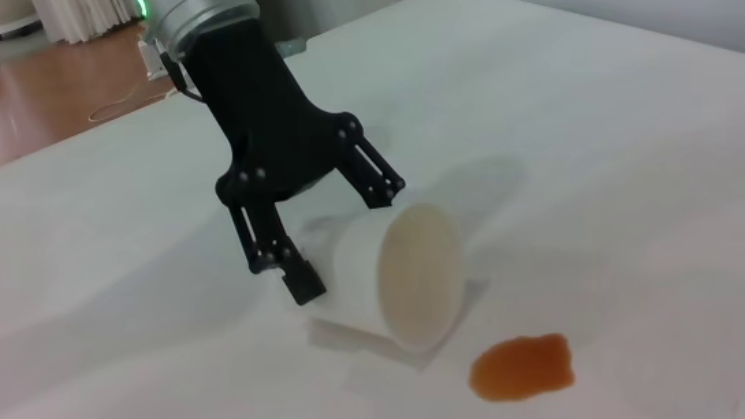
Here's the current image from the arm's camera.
[request] Between the stain located at x=521, y=367 and the cup located at x=387, y=264, which one is actually smaller?
A) the stain
B) the cup
[reply] A
[request] To reach the cup located at x=387, y=264 in this image, which way should the stain located at x=521, y=367 go vertically?
A) up
B) down
[reply] A
[request] Direction check: does moving the cup located at x=387, y=264 to the stain located at x=521, y=367 mean going left or right in the image?
A) right
B) left
[reply] A
